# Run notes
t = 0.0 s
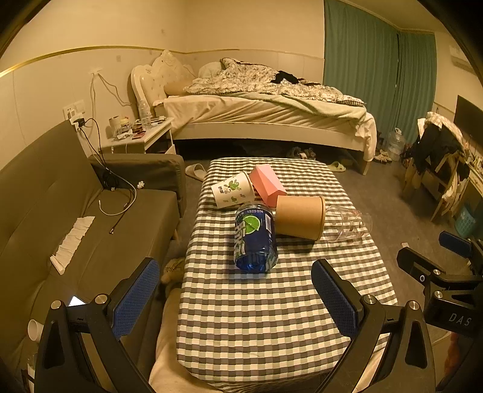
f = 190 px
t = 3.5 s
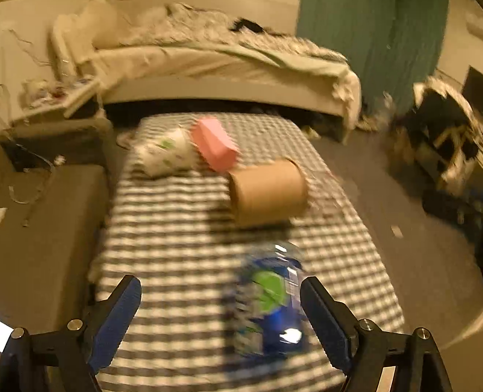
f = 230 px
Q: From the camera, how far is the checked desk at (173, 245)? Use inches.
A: 10.4in.
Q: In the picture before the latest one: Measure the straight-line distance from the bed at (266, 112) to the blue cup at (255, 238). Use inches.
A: Estimated: 50.0in.
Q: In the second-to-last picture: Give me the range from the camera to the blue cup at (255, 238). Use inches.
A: Depth: 10.8in.
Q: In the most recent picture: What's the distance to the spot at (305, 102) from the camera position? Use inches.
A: The camera is 56.1in from the spot at (305, 102).
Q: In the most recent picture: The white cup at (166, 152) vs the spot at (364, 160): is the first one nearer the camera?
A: Yes.
